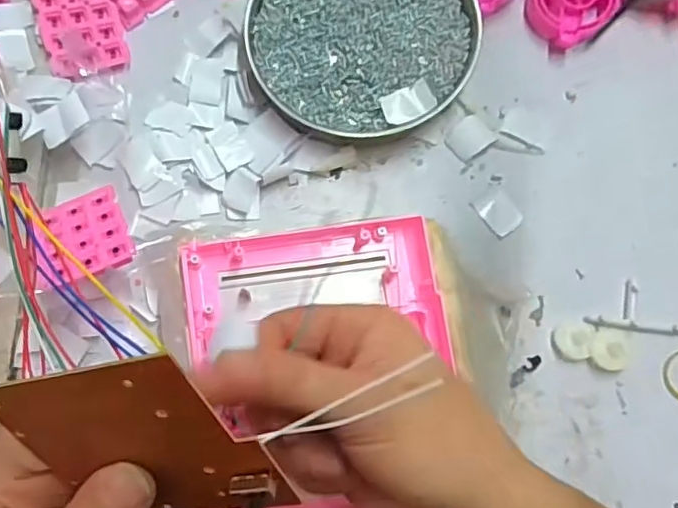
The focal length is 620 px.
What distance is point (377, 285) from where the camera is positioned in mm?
348

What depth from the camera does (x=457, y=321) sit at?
34.1 centimetres

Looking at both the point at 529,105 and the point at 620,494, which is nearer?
the point at 620,494

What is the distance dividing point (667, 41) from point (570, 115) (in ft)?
0.254

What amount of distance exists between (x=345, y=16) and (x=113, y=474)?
328 millimetres

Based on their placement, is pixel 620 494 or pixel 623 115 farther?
pixel 623 115

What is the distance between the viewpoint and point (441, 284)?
13.54 inches

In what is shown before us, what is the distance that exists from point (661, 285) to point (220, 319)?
25.4 cm

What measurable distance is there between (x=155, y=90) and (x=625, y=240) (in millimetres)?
298

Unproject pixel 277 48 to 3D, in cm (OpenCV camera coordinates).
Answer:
(-4.3, -12.8, 40.1)

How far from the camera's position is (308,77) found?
400 millimetres

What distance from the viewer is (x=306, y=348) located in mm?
247

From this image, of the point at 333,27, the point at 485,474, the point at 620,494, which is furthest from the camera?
the point at 333,27

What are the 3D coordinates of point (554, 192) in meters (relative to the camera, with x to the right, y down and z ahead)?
(0.122, -0.035, 0.409)

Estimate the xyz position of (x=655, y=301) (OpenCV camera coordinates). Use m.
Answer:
(0.173, 0.029, 0.398)

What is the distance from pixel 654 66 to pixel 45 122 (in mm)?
368

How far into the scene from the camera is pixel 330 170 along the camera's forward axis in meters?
0.393

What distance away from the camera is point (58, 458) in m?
0.175

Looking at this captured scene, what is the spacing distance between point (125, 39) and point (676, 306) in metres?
0.365

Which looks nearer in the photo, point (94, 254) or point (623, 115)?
point (94, 254)

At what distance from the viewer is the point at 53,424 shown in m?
0.168

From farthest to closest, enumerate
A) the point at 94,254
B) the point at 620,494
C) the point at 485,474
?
the point at 620,494 → the point at 94,254 → the point at 485,474

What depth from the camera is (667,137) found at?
42.6 cm
